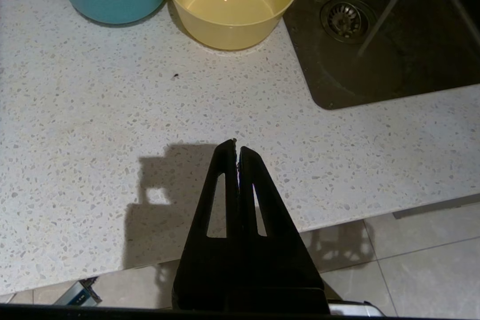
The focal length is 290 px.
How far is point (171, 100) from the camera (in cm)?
27.1
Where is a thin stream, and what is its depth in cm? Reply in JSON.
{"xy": [364, 46], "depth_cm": 29.8}
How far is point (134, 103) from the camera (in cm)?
27.0
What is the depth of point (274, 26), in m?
0.28
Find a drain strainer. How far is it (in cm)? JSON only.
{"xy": [346, 14], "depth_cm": 31.1}
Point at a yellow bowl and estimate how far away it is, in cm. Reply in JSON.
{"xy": [216, 29], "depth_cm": 25.8}
